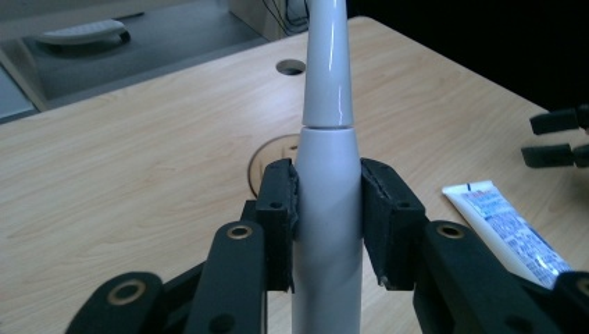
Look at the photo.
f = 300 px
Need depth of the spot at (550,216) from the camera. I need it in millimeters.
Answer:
I'd say 315 mm.
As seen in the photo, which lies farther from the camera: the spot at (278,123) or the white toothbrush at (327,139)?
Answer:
That would be the spot at (278,123).
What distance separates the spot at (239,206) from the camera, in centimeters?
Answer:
The depth is 31.0 cm.
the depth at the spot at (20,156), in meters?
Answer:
I'd estimate 0.342 m.
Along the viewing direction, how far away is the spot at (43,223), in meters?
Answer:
I'd say 0.289 m.
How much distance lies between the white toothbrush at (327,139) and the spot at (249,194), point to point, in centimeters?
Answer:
Somewhere around 24.2 cm.
